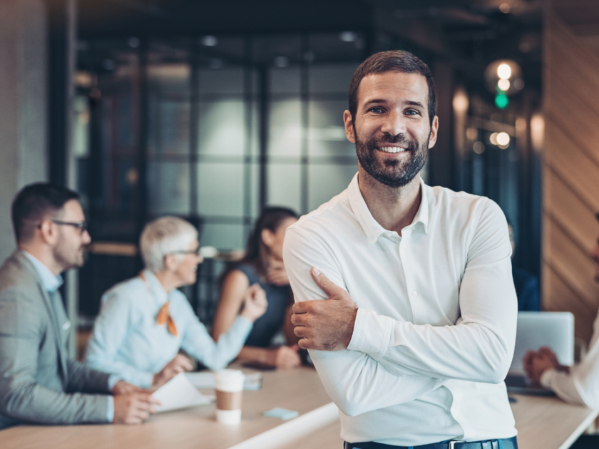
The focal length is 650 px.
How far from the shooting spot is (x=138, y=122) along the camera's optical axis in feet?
21.7

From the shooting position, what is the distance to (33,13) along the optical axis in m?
4.28

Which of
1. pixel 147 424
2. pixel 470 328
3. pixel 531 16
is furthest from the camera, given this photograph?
pixel 531 16

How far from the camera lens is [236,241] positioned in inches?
288

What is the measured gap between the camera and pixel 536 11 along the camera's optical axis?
6082mm

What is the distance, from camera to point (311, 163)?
23.4ft

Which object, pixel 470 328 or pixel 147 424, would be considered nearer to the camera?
pixel 470 328

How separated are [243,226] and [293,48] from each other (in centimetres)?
202

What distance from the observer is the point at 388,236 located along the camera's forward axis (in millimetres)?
1426

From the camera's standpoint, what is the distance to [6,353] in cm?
206

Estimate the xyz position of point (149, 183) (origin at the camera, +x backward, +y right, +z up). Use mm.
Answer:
(-7076, -1647, 450)

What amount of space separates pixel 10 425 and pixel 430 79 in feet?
5.81

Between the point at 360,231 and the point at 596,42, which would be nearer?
the point at 360,231

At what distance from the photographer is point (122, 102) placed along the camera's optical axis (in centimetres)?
888

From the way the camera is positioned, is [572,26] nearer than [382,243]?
No

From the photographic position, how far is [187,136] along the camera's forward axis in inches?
306

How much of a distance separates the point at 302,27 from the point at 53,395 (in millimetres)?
4628

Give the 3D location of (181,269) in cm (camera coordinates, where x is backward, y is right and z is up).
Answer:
(-301, -55, -21)

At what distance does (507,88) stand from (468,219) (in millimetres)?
4270

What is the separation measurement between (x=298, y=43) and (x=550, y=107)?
294 centimetres

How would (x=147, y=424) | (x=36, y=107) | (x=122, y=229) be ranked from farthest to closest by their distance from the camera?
(x=122, y=229), (x=36, y=107), (x=147, y=424)

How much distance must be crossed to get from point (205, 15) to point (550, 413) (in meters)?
4.99

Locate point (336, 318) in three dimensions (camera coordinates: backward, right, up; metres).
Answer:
(-1.36, 0.08, -0.20)
